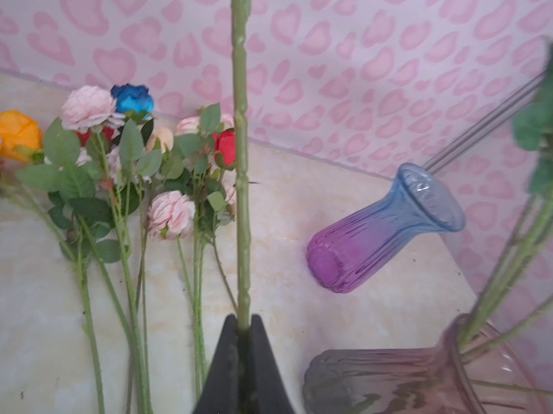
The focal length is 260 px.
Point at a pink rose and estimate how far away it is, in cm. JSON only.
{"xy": [89, 107], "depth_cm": 33.2}
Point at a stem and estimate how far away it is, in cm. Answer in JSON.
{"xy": [495, 385], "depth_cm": 23.1}
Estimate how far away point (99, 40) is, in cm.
45.4
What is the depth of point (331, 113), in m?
0.634
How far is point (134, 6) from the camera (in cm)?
42.5
